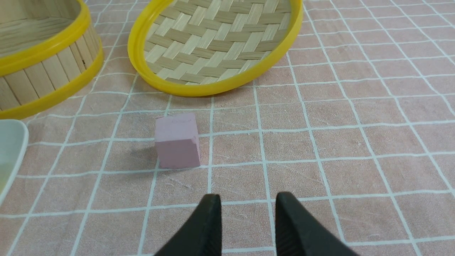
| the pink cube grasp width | 3.5 centimetres. |
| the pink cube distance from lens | 26.0 centimetres. |
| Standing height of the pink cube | 3.5 centimetres. |
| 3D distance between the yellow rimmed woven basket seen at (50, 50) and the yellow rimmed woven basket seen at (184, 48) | 15.1 centimetres. |
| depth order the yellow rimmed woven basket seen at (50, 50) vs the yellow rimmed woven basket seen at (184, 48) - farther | The yellow rimmed woven basket seen at (184, 48). |
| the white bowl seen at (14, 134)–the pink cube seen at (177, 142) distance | 16.1 centimetres. |
